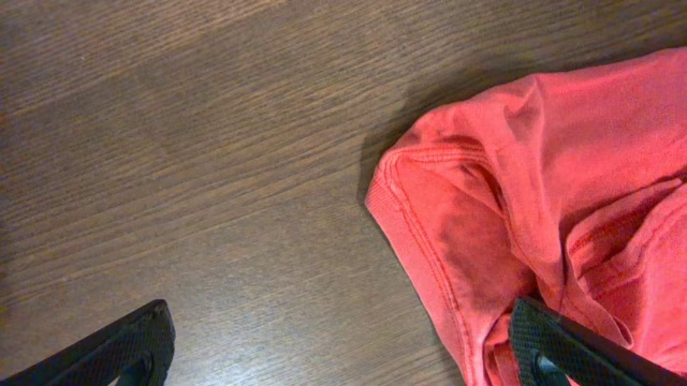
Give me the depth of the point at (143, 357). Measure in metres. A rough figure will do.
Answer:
roughly 0.08 metres
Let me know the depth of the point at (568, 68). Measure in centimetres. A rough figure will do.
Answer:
roughly 20 centimetres
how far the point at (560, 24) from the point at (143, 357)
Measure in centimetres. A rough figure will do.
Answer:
roughly 24 centimetres
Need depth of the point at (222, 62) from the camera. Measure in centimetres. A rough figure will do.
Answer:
roughly 20 centimetres
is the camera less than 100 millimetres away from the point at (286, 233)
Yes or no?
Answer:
no
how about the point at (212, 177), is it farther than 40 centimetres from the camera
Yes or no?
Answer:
no
